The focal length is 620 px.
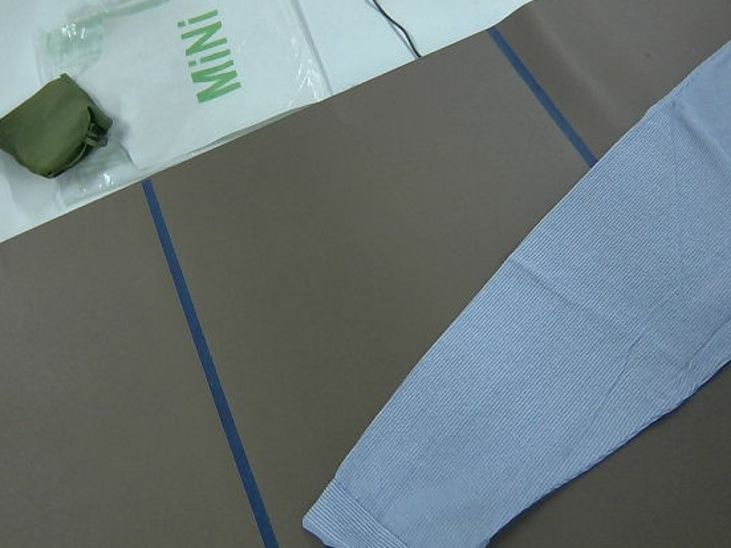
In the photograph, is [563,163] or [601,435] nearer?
[601,435]

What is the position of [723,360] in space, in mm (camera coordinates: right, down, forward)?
(291, 70, 496)

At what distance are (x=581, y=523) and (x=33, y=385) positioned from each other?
0.48 m

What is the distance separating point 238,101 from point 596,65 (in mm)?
437

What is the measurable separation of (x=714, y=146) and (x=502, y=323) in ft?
0.89

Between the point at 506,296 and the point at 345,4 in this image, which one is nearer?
the point at 506,296

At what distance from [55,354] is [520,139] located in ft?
1.59

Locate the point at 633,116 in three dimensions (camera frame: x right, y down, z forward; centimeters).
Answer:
(26.3, -15.5, 60.1)

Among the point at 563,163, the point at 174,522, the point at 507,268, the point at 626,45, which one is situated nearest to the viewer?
the point at 174,522

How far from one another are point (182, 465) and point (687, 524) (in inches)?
15.57

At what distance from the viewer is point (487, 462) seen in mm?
486

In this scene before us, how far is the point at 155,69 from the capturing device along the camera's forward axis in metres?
0.84

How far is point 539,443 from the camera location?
48.6 cm

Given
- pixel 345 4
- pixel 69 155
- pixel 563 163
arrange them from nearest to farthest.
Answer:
pixel 563 163 → pixel 69 155 → pixel 345 4

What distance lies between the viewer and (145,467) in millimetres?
517

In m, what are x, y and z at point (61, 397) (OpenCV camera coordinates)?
(-0.270, 0.110, 0.552)

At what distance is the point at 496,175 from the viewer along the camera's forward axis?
1.944 ft

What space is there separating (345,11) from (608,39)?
0.37 meters

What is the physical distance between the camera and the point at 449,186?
0.59 meters

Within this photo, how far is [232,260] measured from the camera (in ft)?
1.93

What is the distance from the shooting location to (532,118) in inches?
24.18

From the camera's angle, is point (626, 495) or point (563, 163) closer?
point (626, 495)

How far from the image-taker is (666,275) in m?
0.53
